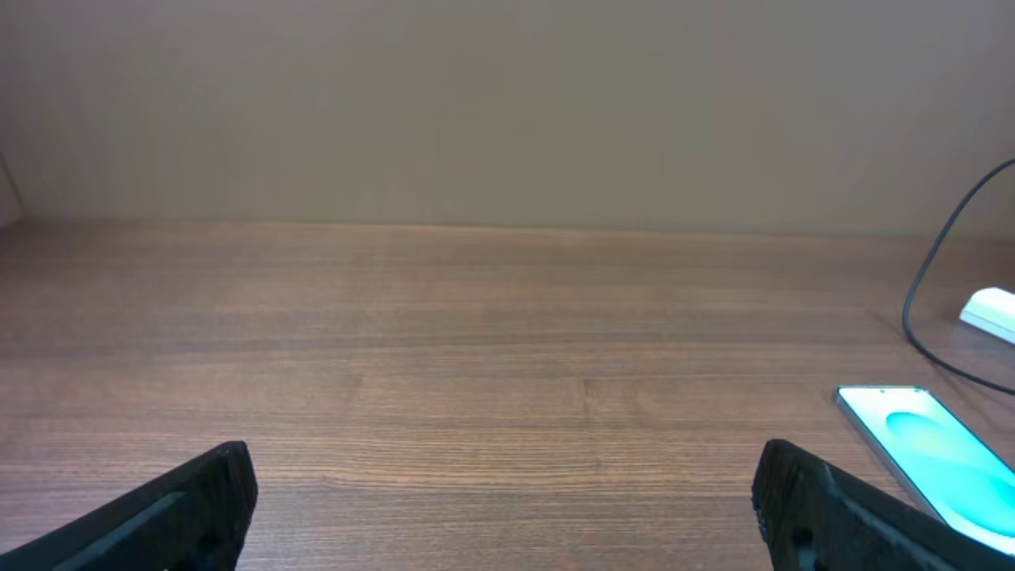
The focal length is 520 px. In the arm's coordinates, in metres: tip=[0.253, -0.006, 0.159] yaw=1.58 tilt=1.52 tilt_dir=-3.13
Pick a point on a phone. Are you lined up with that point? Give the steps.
Phone: at (957, 478)
Spot straight below the gripper: below the image
Offset right in the image ≈ 0.279 m
Offset up in the image ≈ 0.147 m
Image right, in the arm's axes = (cos(yaw), sin(yaw)) = (cos(1.58), sin(1.58)) = (-0.009, 1.000)
Image up, in the arm's axes = (-sin(yaw), cos(yaw)) = (-1.000, -0.009)
Move = offset right × image right + offset up × image up = 0.279 × (-0.009, 1.000) + 0.147 × (-1.000, -0.009) = (-0.150, 0.278) m
Target = tip + move = (0.253, -0.006) + (-0.150, 0.278) = (0.103, 0.272) m
Length of the move = √((-0.150)² + 0.278²) = 0.316 m
Lined up (within 0.02 m)? 0.316 ≥ 0.02, so no
